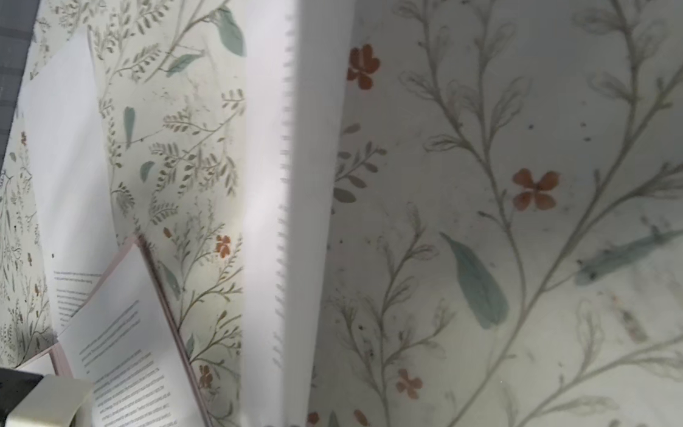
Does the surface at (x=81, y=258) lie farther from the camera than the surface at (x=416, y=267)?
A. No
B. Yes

B. Yes

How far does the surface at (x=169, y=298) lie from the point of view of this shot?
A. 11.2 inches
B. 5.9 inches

A. 11.2 inches

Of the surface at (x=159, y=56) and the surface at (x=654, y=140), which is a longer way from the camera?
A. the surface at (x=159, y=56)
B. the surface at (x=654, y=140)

A. the surface at (x=159, y=56)

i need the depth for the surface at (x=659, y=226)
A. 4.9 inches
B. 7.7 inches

A. 4.9 inches

